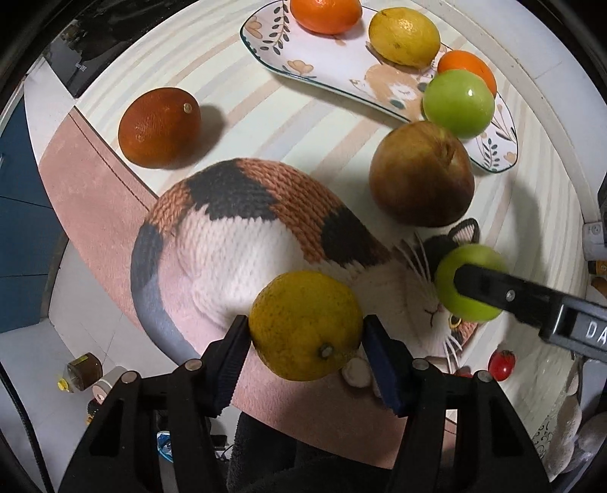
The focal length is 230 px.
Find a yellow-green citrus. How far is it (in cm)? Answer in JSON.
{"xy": [306, 325], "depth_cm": 9.1}
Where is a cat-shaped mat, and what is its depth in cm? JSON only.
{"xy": [242, 243], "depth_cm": 14.1}
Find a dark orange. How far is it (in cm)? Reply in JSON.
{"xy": [159, 127], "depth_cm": 9.3}
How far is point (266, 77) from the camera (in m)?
0.143
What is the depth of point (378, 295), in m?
0.150
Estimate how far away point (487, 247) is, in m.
0.119
